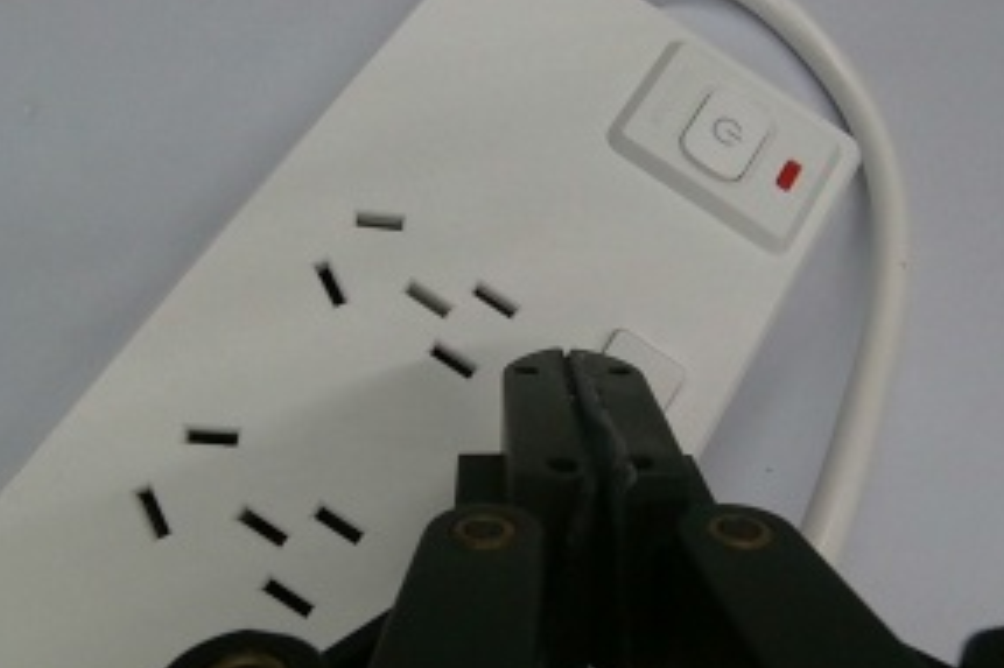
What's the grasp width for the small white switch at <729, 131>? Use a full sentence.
For the small white switch at <729, 131>, the width is 1.2 centimetres.

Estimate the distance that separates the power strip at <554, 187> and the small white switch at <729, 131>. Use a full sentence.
The distance of the power strip at <554, 187> from the small white switch at <729, 131> is about 3.4 centimetres.

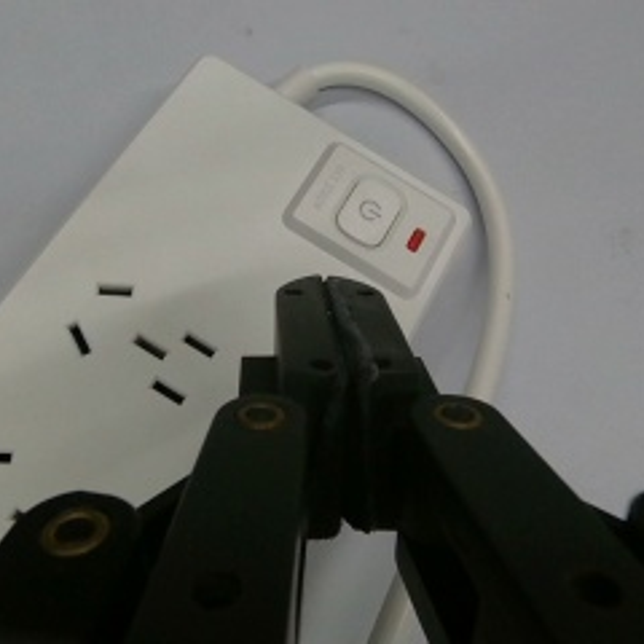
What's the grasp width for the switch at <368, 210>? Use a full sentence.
For the switch at <368, 210>, the width is 1.2 centimetres.

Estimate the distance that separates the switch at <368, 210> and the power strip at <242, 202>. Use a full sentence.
The distance of the switch at <368, 210> from the power strip at <242, 202> is about 3.2 centimetres.

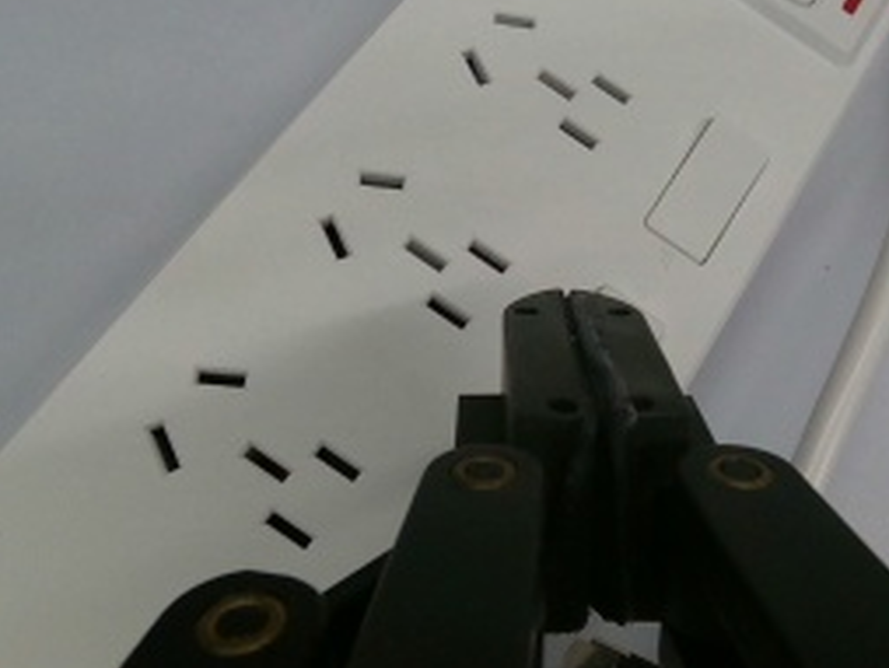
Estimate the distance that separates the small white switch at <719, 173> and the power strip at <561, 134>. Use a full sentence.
The distance of the small white switch at <719, 173> from the power strip at <561, 134> is about 3.2 centimetres.

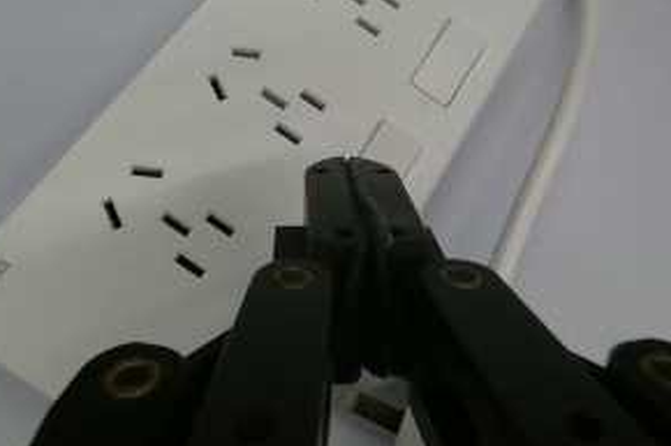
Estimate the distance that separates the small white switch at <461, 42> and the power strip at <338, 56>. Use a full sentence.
The distance of the small white switch at <461, 42> from the power strip at <338, 56> is about 4.0 centimetres.

